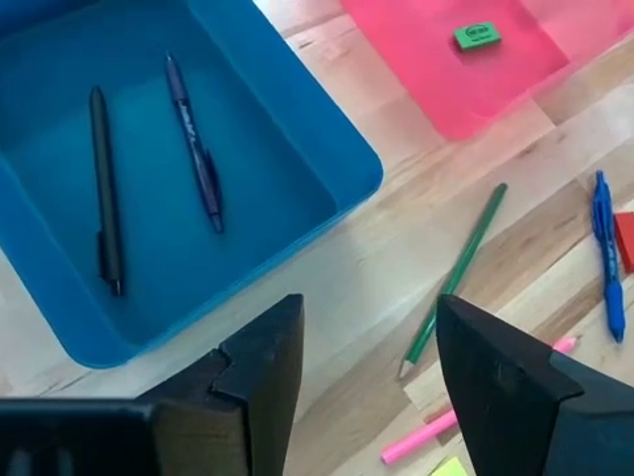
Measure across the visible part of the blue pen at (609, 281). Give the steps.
Physical span ≈ 14.3 cm
Edges: (597, 171), (617, 342)
Span in the image = √((617 - 597)² + (342 - 171)²) = 172 px
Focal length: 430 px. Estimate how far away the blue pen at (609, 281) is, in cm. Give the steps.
Depth = focal length × physical span / span in the image = 430 × 14.3 / 172 = 35.8 cm
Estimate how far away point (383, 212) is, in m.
0.32
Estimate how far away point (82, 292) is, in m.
0.26
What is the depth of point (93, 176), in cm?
27.8
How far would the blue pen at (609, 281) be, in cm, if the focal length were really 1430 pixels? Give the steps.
Depth = focal length × physical span / span in the image = 1430 × 14.3 / 172 = 118.9 cm
